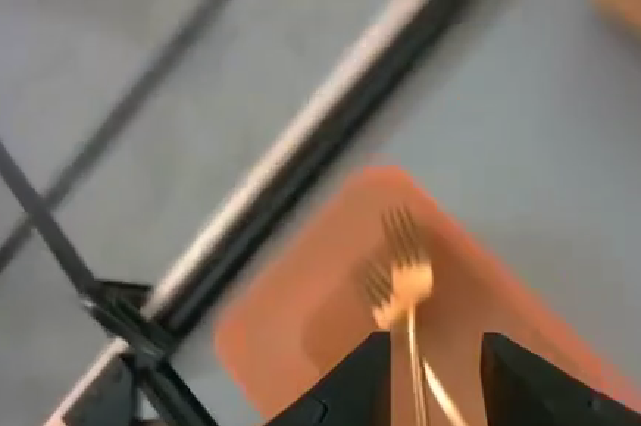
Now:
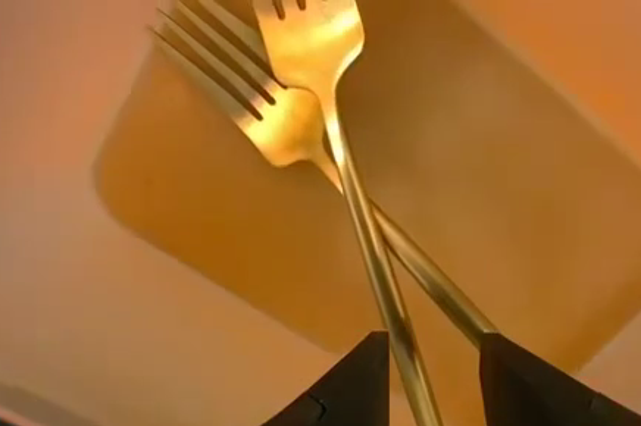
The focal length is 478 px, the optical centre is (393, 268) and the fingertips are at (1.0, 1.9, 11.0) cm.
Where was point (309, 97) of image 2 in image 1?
[403, 303]
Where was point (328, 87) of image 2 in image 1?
[411, 300]
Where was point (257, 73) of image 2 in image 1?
[385, 289]
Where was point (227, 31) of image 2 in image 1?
[377, 274]
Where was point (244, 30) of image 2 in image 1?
[386, 274]
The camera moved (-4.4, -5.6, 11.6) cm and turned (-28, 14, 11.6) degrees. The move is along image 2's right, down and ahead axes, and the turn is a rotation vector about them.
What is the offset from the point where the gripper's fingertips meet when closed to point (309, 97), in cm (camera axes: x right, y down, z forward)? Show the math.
In image 1: (403, 303)
Lens distortion: small
With the camera's turn undone = (403, 303) rotated by (28, -14, -11.6) degrees = (260, 65)
Parallax in x = 260 - 309 = -49 px
Pixels from centre = 260 - 393 = -133 px
Depth = (focal length * move right - pixels from centre * move ahead) / parallax = (478 * (-4.4) - (-133) * 11.6) / (-49) = (-2103.2 - (-1542.8)) / (-49) = -560.4 / (-49) = 11.4 cm
Right of the camera = (x - centre x) * depth / focal length = (309 - 393) * 11.4 / 478 = -2.0 cm
Down from the camera = (y - centre y) * depth / focal length = (97 - 268) * 11.4 / 478 = -4.1 cm
From the fingertips = (right, down, depth) - fingertips = (-2.0, -4.1, 11.4) - (1.0, 1.9, 11.0) = (-3.0, -6.0, 0.4) cm
Is that point where the fingertips would close? no
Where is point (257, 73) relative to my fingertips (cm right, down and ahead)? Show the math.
In image 1: (385, 289)
Lens distortion: small, but the point shifts too little to triangulate reliably
Estimated depth ≈ 12.1 cm
Right of the camera = (x - centre x) * depth / focal length = (257 - 393) * 12.1 / 478 = -3.4 cm
Down from the camera = (y - centre y) * depth / focal length = (73 - 268) * 12.1 / 478 = -4.9 cm
From the fingertips = (right, down, depth) - fingertips = (-3.4, -4.9, 12.1) - (1.0, 1.9, 11.0) = (-4.4, -6.8, 1.1) cm
Is that point where the fingertips would close? no
